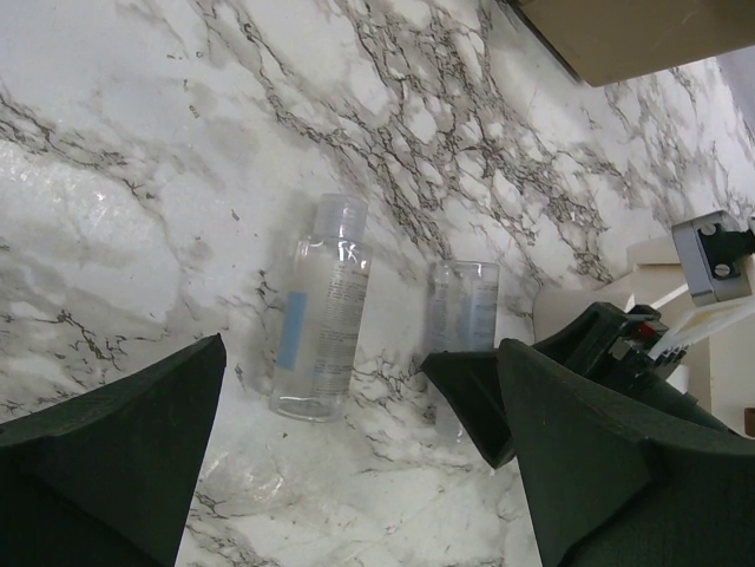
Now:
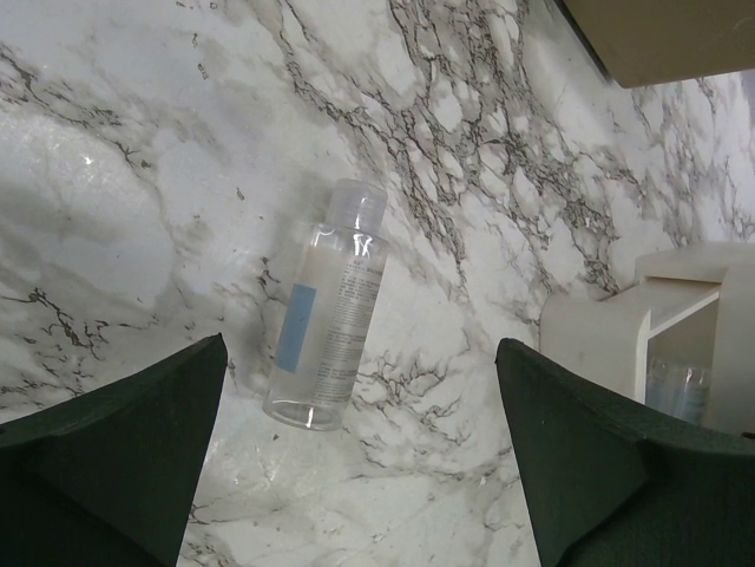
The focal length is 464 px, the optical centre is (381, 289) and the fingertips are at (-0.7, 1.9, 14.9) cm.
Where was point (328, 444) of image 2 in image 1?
[335, 440]
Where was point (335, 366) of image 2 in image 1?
[329, 362]
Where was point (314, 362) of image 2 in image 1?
[310, 360]
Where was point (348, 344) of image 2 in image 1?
[340, 341]
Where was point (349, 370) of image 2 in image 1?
[343, 365]
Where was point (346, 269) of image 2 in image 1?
[332, 274]
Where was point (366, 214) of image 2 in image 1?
[348, 223]
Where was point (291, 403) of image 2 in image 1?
[293, 399]
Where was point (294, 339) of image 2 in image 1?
[291, 341]
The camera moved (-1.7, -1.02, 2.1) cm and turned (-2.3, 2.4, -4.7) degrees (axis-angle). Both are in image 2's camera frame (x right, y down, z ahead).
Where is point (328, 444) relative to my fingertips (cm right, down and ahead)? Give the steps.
Same point in image 1: (335, 440)
Lens distortion: small
With the camera's turn undone = (335, 440) rotated by (2.3, -2.4, 4.7) degrees = (305, 415)
Shift in y = 415 - 444 = -29 px
Pixels from centre = 415 - 289 = 126 px
Depth = (focal length * move down - pixels from centre * move ahead) / shift = (464 * (-1.02) - 126 * 2.1) / (-29) = (-473.28 - 264.6) / (-29) = -737.88 / (-29) = 25.4 cm
Right of the camera = (x - centre x) * depth / focal length = (328 - 381) * 25.4 / 464 = -2.9 cm
Down from the camera = (y - centre y) * depth / focal length = (444 - 289) * 25.4 / 464 = 8.5 cm
Offset = (right, down, depth) - fingertips = (-2.9, 8.5, 25.4) - (-0.7, 1.9, 14.9) = (-2.2, 6.6, 10.5) cm
Between the fingers? no
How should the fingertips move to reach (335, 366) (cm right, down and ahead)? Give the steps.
Same point in image 1: (329, 362)
Lens distortion: small
With the camera's turn undone = (329, 362) rotated by (2.3, -2.4, 4.7) degrees = (305, 338)
Shift in x = 305 - 335 = -30 px
Pixels from centre = 305 - 381 = -76 px
Depth = (focal length * move right - pixels from centre * move ahead) / shift = (464 * (-1.7) - (-76) * 2.1) / (-30) = (-788.8 - (-159.6)) / (-30) = -629.2 / (-30) = 21.0 cm
Right of the camera = (x - centre x) * depth / focal length = (335 - 381) * 21.0 / 464 = -2.1 cm
Down from the camera = (y - centre y) * depth / focal length = (366 - 289) * 21.0 / 464 = 3.5 cm
Offset = (right, down, depth) - fingertips = (-2.1, 3.5, 21.0) - (-0.7, 1.9, 14.9) = (-1.4, 1.6, 6.1) cm
Between the fingers? no
